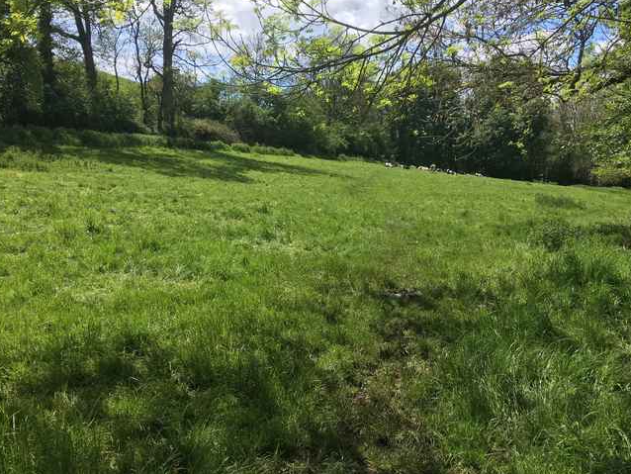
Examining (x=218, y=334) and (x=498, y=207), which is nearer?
(x=218, y=334)

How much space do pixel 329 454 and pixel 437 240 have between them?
21.8ft

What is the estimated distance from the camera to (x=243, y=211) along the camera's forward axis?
32.1ft

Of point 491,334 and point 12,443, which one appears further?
point 491,334

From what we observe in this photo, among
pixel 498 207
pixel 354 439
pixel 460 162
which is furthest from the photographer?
pixel 460 162

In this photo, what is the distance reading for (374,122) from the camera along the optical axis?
6689 mm

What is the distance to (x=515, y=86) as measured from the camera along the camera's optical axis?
623 cm

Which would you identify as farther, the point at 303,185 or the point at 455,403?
the point at 303,185

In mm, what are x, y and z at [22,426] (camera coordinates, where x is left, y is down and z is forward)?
(1781, 1149, 2457)

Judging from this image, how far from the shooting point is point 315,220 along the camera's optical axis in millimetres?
9792

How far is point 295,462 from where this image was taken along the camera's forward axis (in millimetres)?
2603

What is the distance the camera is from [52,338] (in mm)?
3558

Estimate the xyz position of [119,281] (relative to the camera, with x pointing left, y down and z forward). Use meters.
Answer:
(2.50, 0.57, 5.11)

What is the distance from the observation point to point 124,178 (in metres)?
12.6

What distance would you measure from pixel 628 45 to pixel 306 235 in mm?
6199

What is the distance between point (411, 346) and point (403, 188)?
16.3m

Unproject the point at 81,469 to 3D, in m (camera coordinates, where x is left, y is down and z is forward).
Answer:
(1.27, 1.26, 2.19)

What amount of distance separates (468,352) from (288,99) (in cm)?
340

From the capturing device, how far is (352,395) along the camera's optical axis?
3.35 metres

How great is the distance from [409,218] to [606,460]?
909 cm

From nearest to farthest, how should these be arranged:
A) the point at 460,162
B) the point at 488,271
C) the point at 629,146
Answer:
the point at 488,271, the point at 629,146, the point at 460,162

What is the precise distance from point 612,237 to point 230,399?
9415 mm

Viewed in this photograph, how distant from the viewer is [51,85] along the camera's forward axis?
22938 mm
